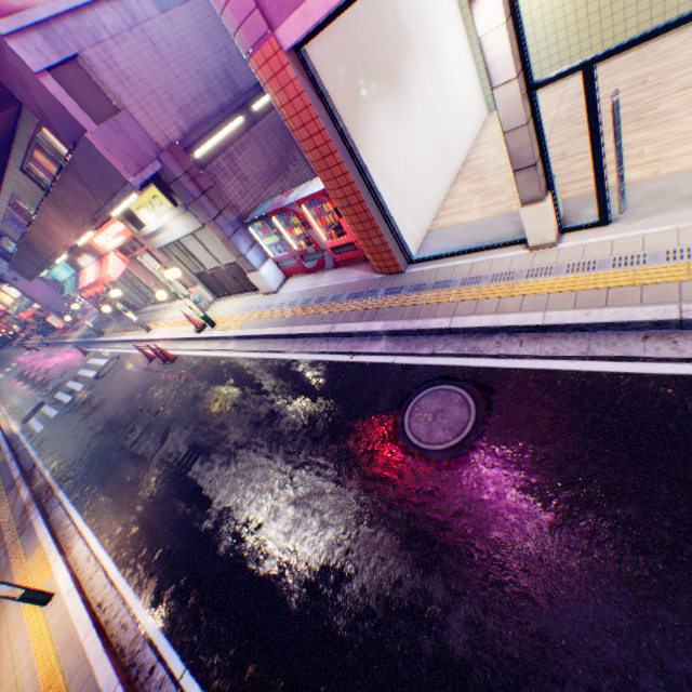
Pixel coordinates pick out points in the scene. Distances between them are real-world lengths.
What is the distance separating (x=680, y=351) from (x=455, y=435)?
2631 millimetres

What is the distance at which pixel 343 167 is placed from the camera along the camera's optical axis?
6.12 m

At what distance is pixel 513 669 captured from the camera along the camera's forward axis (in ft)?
9.63

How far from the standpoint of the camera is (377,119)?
682 centimetres

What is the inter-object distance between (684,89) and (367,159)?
6.17 metres

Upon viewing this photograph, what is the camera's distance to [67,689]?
4.99m

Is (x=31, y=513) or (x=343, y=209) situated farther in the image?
(x=31, y=513)

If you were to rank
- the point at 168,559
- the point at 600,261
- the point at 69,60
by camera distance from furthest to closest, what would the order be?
the point at 69,60 → the point at 168,559 → the point at 600,261

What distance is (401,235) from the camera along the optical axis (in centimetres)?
746

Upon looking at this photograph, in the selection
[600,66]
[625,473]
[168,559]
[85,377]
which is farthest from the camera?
[85,377]

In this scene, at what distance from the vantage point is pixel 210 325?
11.4 meters

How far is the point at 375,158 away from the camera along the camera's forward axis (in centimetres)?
677

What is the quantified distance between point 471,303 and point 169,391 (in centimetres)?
913

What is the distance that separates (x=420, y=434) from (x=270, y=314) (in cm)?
622

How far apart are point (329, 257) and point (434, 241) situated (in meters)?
2.81

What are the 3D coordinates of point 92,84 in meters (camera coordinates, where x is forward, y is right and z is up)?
(7.81, -5.73, 5.90)

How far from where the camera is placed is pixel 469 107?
10.1 meters

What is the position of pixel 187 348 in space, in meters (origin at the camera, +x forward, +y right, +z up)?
(12.13, -5.55, -0.09)

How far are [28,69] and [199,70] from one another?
12.3 feet

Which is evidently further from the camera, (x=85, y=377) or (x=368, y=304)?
(x=85, y=377)

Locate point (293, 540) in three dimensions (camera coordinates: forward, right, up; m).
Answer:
(4.88, -0.74, -2.74)

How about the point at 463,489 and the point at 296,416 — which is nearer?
the point at 463,489

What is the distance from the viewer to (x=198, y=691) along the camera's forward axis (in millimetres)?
4207
